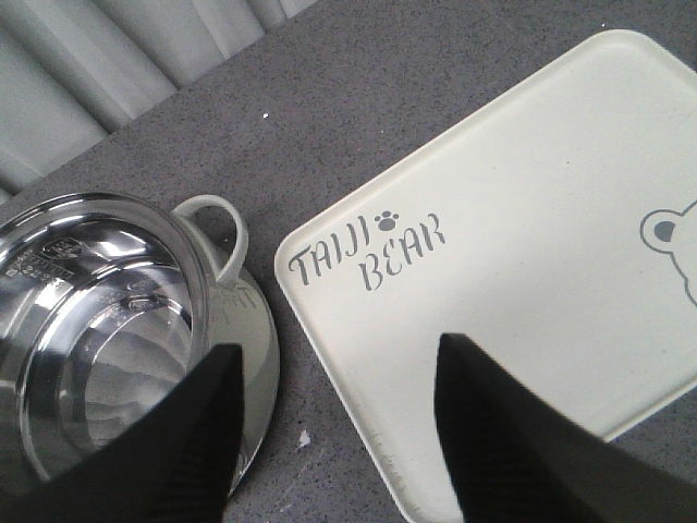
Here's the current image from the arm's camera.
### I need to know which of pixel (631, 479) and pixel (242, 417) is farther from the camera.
pixel (242, 417)

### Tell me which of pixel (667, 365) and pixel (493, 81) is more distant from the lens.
pixel (493, 81)

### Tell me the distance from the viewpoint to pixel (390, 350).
about 42.1 centimeters

